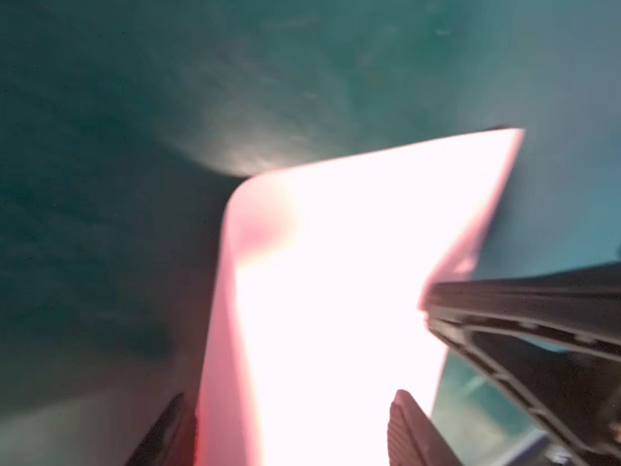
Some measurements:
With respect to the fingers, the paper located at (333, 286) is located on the right.
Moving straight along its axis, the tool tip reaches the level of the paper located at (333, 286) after 33 mm.
